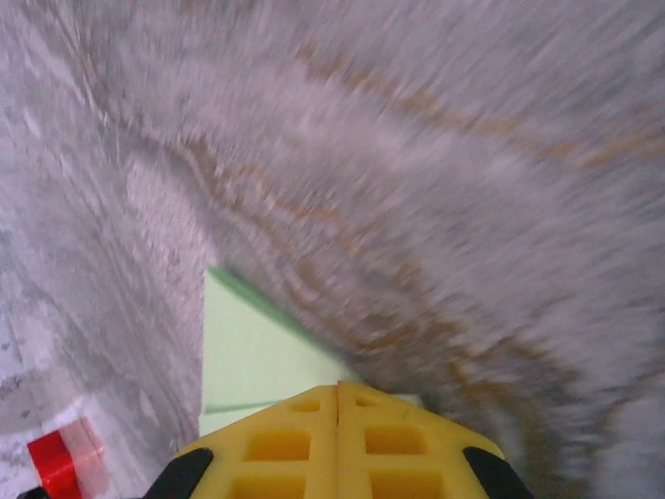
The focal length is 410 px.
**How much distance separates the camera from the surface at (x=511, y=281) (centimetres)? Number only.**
6.1

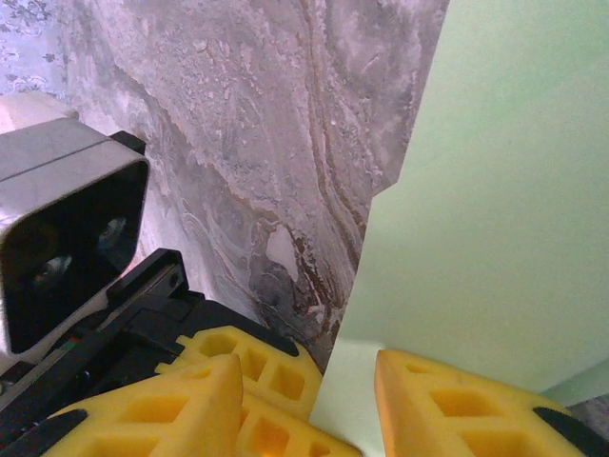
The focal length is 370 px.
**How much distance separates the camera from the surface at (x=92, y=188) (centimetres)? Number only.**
8.5

